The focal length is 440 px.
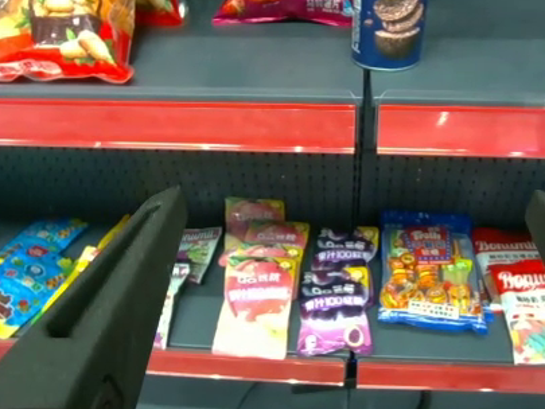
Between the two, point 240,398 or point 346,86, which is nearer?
point 346,86

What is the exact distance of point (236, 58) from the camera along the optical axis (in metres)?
0.447

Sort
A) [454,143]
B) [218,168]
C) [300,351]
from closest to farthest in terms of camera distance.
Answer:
[454,143] → [300,351] → [218,168]

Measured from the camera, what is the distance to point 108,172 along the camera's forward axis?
34.08 inches

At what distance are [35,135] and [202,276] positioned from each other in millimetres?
395

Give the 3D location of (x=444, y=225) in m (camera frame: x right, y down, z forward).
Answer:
(0.305, 0.037, 0.750)

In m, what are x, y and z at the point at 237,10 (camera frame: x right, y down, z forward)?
(-0.037, -0.220, 0.521)

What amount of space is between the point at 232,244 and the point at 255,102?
1.436ft

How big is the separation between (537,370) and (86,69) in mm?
666

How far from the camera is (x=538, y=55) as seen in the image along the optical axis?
40.8 cm

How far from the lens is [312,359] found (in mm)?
626

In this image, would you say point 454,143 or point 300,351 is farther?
point 300,351

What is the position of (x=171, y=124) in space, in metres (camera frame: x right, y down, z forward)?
(-0.084, -0.068, 0.395)

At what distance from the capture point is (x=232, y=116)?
15.02 inches

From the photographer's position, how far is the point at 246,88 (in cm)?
38.2

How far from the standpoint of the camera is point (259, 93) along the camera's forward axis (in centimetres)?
37.5

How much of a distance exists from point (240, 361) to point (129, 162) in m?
0.416

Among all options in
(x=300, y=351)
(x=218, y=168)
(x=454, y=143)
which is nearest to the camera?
(x=454, y=143)

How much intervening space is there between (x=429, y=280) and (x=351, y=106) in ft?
1.343

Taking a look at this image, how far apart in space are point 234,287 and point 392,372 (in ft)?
0.898

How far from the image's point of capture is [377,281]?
70.8cm

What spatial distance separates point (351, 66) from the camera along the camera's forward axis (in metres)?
0.417

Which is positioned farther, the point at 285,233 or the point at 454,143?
the point at 285,233
